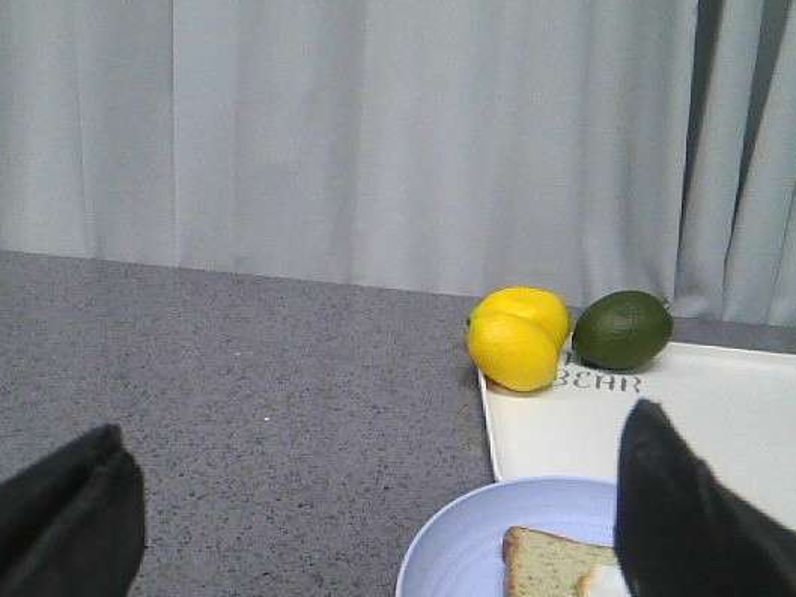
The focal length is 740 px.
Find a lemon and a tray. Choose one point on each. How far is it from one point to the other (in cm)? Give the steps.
Lemon: pixel (512, 349), depth ≈ 57.2 cm
Tray: pixel (753, 409), depth ≈ 62.0 cm
Difference in the image plane ≈ 21.4 cm
Depth difference = 62.0 - 57.2 = 4.8 cm
Distance = √(difference in the image plane² + depth difference²) = √(21.4² + 4.8²) = 21.9 cm
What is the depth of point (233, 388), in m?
0.568
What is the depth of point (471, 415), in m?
0.564
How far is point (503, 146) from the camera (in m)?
0.722
